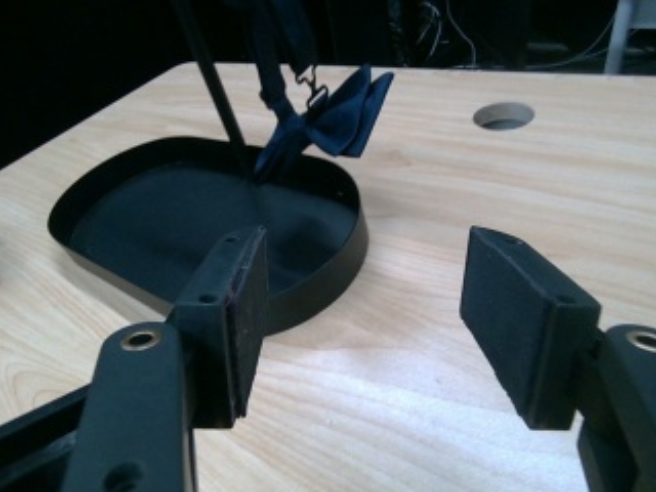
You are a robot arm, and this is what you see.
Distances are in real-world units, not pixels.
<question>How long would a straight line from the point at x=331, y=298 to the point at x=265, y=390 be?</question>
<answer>6.5 centimetres or so.</answer>
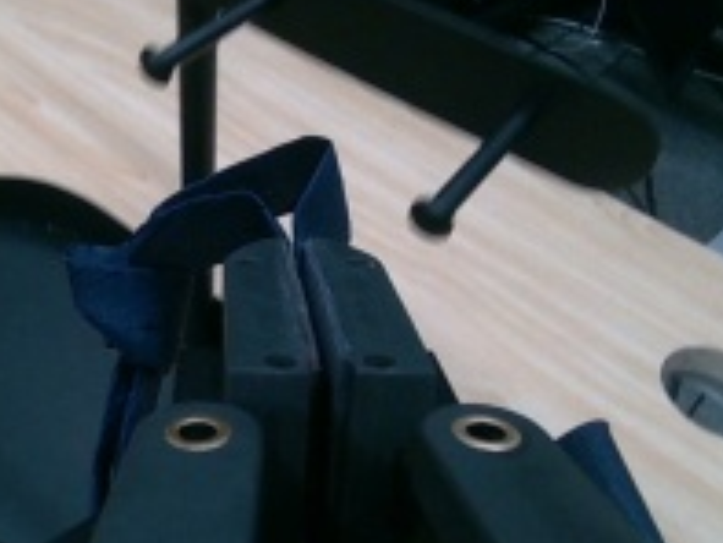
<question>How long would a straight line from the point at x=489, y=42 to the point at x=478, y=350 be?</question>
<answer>21.3 centimetres or so.</answer>
